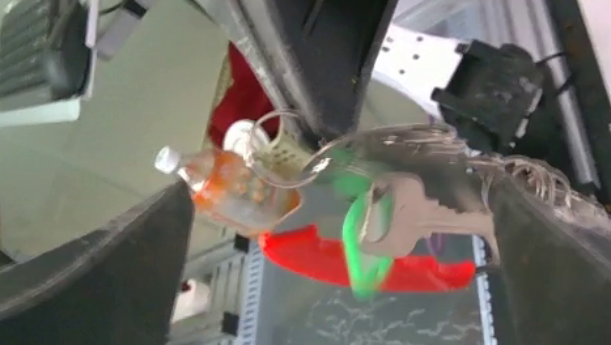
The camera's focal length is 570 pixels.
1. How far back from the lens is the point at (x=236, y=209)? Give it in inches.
~29.0 inches
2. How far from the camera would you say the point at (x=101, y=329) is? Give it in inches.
~4.0 inches
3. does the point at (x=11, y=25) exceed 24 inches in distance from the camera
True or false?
true
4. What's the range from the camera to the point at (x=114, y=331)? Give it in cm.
~10.8 centimeters
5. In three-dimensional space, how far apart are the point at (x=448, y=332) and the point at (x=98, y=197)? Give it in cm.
~139.9 centimeters
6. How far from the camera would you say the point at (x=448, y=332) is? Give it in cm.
~54.7 centimeters
